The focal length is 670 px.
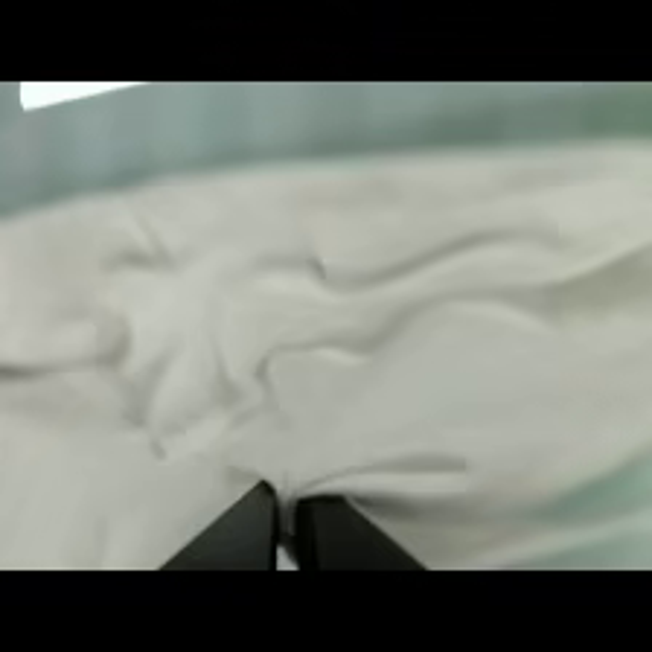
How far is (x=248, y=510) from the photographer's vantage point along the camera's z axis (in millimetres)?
163

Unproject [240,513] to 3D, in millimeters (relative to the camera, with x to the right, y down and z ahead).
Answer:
(-10, 36, 161)

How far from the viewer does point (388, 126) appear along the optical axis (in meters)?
0.381

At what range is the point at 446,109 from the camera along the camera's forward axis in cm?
36.8

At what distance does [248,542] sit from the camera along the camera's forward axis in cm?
14.4

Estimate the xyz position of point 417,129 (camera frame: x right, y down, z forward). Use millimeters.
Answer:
(76, -131, 374)

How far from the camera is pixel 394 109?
37.9cm

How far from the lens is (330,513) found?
0.162 m

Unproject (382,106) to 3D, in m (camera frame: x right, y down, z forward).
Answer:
(0.057, -0.147, 0.382)

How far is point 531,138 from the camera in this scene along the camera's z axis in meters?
0.351

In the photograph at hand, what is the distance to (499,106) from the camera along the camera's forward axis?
1.171 ft

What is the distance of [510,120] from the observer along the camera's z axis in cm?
35.5
